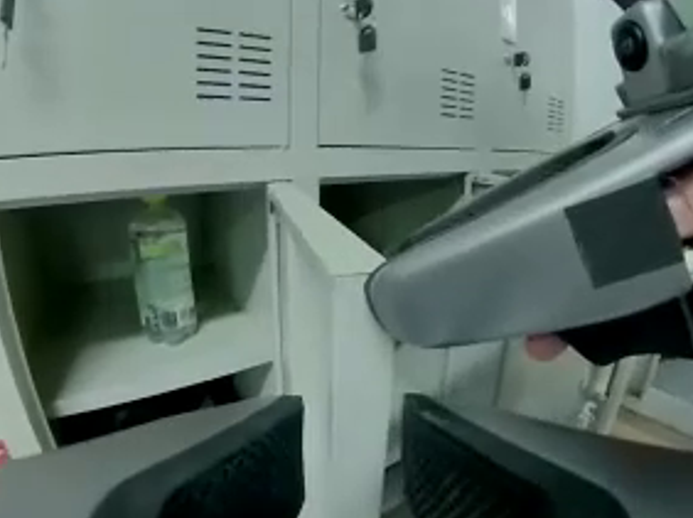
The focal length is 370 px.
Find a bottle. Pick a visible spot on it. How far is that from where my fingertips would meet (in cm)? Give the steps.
Where the fingertips would meet: at (384, 389), depth ≈ 11.0 cm
Bottle: at (158, 273), depth ≈ 41.1 cm
Ahead = object depth - fingertip depth = 41.1 - 11.0 = 30.1 cm
Right of the fingertips ≈ -24.8 cm
Down from the fingertips ≈ 1.3 cm
Distance = √(ahead² + right² + down²) = √(30.1² + (-24.8)² + 1.3²) = 39.0 cm
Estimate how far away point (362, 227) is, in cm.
78.2
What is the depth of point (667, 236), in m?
0.071
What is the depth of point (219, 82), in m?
0.297
